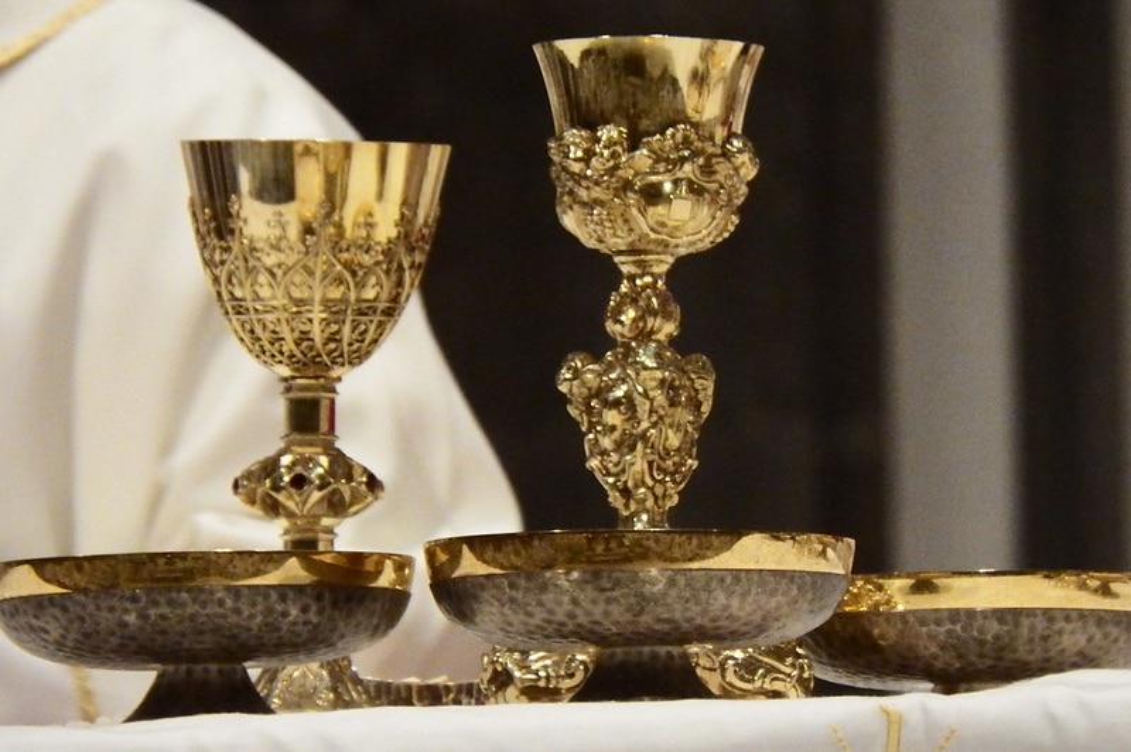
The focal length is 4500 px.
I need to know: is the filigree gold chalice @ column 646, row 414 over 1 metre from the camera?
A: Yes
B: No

A

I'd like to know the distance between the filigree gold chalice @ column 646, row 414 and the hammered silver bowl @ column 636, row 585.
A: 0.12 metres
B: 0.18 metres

B

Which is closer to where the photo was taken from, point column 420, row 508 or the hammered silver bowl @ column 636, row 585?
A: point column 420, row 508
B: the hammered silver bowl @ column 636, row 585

B

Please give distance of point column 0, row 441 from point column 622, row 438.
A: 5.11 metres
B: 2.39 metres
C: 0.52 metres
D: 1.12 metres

C

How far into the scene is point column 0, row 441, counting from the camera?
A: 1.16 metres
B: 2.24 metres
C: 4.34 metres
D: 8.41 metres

B

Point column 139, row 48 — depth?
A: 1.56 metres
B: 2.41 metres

B

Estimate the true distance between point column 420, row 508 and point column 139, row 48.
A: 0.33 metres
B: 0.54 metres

A

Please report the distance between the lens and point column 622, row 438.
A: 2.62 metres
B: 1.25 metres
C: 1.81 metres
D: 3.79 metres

C

